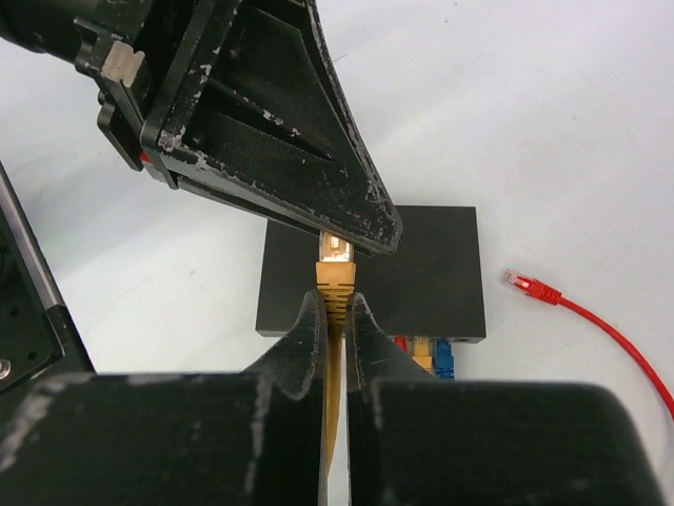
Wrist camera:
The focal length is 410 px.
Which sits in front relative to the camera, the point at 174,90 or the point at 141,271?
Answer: the point at 174,90
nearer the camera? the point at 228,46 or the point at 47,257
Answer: the point at 228,46
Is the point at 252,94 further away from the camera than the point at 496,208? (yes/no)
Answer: no
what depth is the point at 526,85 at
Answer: about 377 mm
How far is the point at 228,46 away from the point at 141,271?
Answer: about 256 mm
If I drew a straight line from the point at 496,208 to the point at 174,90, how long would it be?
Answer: about 282 mm
